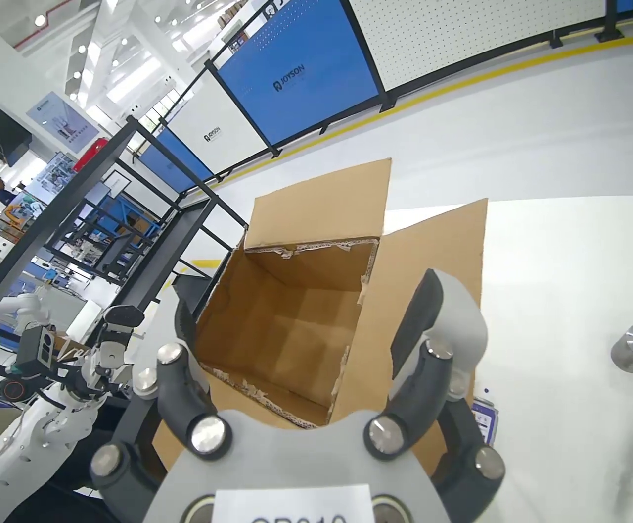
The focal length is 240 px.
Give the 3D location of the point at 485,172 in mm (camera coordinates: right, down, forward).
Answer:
(921, -465, 1209)

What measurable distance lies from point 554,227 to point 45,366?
2.487 ft

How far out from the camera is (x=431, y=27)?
1.54 m

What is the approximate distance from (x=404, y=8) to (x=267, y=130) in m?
1.77

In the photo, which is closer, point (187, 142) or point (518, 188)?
point (518, 188)

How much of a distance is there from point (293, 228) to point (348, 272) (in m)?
0.12

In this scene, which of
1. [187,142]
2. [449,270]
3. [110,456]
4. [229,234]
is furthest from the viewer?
[187,142]

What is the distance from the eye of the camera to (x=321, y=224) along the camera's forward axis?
1.258ft

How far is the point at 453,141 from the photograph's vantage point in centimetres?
144.9

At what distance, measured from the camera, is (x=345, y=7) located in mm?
1618

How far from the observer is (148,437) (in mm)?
74

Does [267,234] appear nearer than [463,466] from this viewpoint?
No

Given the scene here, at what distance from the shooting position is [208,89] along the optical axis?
2.58 meters

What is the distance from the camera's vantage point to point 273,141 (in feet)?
9.63

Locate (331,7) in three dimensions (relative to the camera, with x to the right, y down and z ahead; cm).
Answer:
(16.2, -189.0, 164.4)

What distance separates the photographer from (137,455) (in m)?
0.07

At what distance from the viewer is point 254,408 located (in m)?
0.27

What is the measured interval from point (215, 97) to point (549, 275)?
328.6 cm

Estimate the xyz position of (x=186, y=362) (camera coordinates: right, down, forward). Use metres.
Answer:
(-0.040, 0.033, 0.078)

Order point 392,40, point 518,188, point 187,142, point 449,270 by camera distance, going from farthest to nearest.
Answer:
point 187,142, point 392,40, point 518,188, point 449,270

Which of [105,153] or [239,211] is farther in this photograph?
[239,211]

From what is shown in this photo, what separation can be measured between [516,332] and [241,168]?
365.7 cm

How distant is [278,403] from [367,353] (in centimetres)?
15.0
